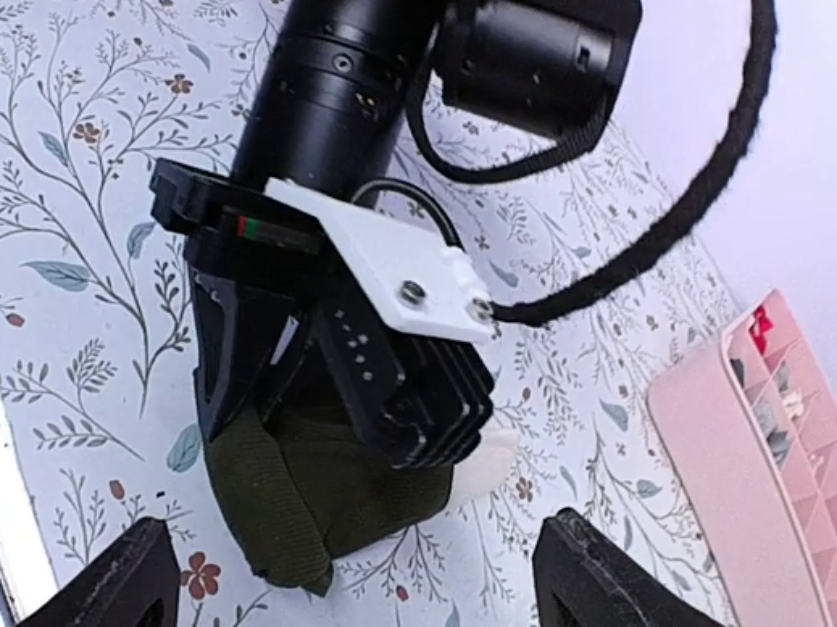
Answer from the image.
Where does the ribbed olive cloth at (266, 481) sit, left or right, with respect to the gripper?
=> left
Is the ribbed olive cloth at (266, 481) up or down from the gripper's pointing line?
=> down
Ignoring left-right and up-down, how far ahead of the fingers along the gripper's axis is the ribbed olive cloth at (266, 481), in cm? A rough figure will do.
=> 8
